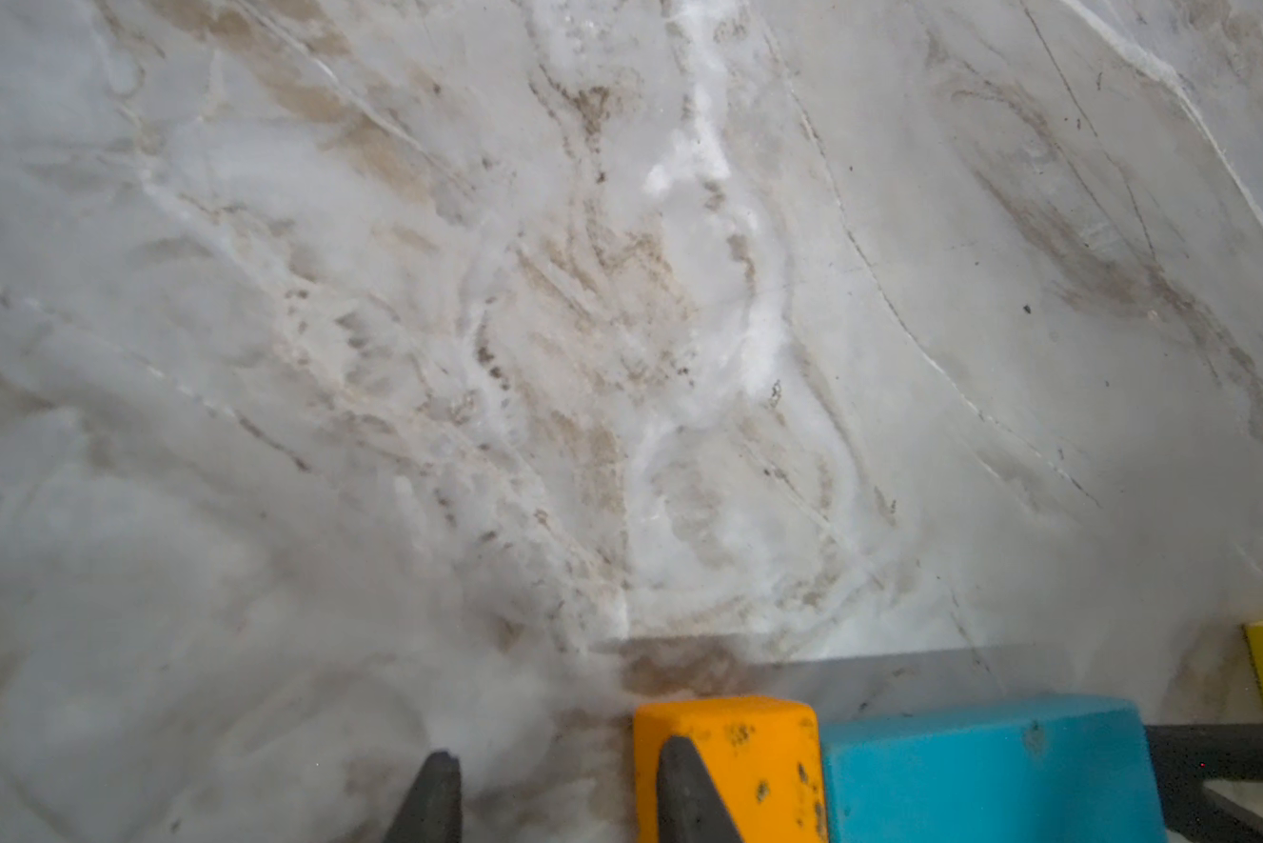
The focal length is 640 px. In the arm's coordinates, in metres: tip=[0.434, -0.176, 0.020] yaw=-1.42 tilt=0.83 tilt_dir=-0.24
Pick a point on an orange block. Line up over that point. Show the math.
Orange block: pixel (759, 776)
Where the gripper would land: (517, 771)
Error right in the picture ≈ 0.036 m
Error up in the picture ≈ 0.000 m
Picture right, in the arm's axes = (cos(yaw), sin(yaw)) = (cos(-1.42), sin(-1.42)) = (0.150, -0.989)
Picture up, in the arm's axes = (-sin(yaw), cos(yaw)) = (0.989, 0.150)
Move = error right × picture right + error up × picture up = 0.036 × (0.150, -0.989) + 0.000 × (0.989, 0.150) = (0.005, -0.036) m
New position = tip + move = (0.434, -0.176) + (0.005, -0.036) = (0.439, -0.212) m
Distance to move = √(0.005² + (-0.036)²) = 0.036 m
Lined up already (within 0.02 m)? 0.036 ≥ 0.02, so no
